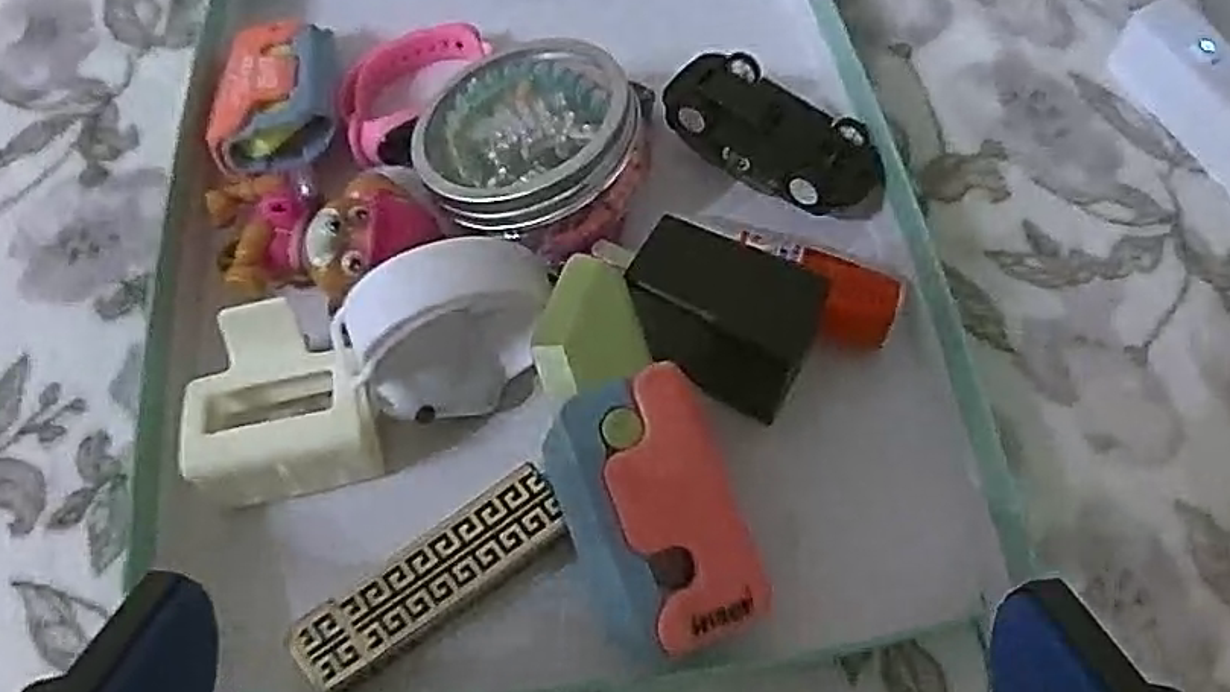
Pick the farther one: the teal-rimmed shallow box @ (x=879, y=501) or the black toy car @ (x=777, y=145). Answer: The black toy car is farther.
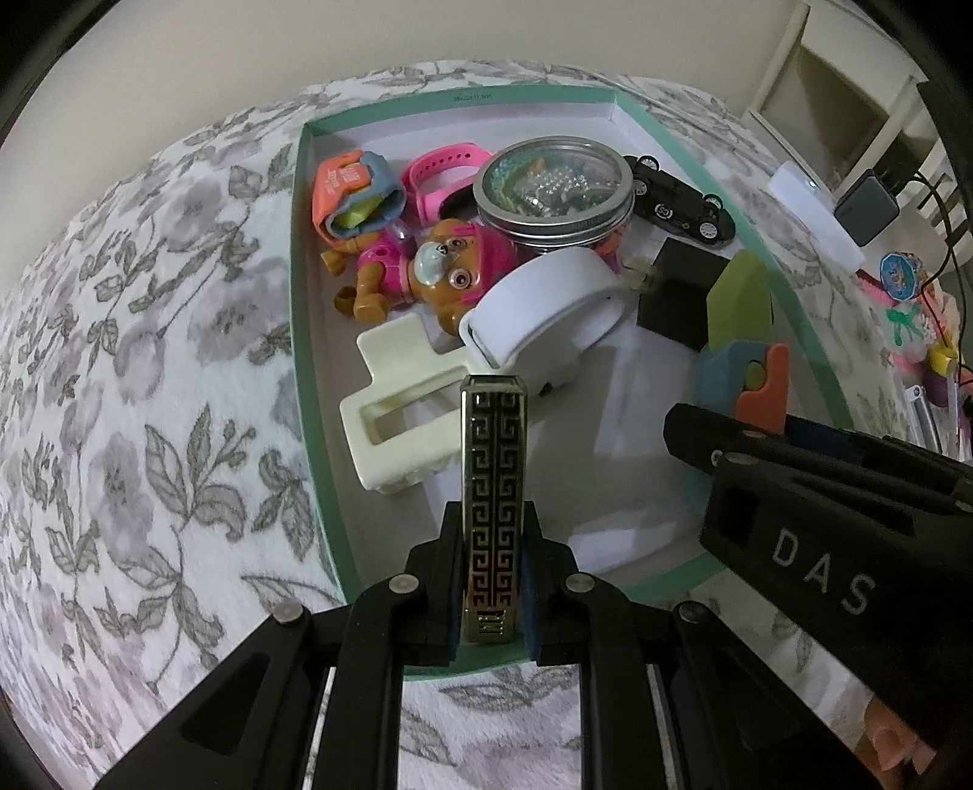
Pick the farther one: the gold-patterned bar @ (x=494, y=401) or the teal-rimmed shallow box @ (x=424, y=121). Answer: The teal-rimmed shallow box is farther.
